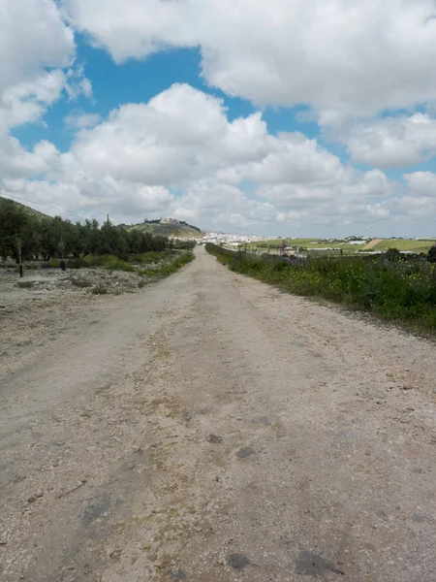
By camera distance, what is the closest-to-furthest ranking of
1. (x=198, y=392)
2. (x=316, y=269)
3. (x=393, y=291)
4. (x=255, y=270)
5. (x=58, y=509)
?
1. (x=58, y=509)
2. (x=198, y=392)
3. (x=393, y=291)
4. (x=316, y=269)
5. (x=255, y=270)

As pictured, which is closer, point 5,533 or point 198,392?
point 5,533

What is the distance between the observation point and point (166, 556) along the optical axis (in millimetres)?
2375

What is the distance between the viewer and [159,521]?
2676 mm

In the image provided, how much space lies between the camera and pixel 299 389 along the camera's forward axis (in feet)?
16.5

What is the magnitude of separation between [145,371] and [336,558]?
420 cm

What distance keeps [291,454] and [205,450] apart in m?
0.77

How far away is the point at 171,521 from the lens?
2668 millimetres

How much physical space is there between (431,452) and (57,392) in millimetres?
4364

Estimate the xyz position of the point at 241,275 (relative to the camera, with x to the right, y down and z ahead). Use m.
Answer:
(1.73, -1.10, 28.61)

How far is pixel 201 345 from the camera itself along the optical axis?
761 centimetres

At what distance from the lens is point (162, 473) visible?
128 inches

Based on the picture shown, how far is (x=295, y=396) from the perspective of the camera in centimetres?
479

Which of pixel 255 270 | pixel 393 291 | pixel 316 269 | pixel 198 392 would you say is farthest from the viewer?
pixel 255 270

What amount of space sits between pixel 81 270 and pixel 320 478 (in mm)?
39620

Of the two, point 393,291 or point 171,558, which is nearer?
point 171,558

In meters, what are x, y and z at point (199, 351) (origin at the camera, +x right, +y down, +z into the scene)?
(-0.35, 1.11, 7.16)

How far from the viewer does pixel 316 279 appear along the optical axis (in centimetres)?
1501

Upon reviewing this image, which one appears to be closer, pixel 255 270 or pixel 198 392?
pixel 198 392

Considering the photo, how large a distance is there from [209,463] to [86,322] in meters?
8.25

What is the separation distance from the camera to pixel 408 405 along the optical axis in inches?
174

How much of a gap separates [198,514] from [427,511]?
1.57 metres

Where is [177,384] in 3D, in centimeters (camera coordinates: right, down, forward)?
(-55, 129, 539)
